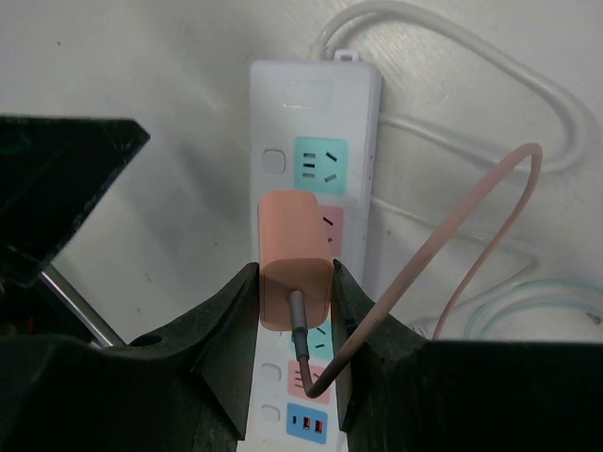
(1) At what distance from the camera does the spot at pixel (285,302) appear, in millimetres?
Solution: 110 millimetres
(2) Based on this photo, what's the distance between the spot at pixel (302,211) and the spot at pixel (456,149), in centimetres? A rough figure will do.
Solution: 14 centimetres
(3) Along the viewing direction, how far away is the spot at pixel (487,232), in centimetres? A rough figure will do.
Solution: 25 centimetres
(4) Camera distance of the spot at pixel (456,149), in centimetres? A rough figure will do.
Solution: 24 centimetres
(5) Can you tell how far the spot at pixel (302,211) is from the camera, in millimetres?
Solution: 154 millimetres
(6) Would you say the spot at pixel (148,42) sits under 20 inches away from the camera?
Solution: Yep
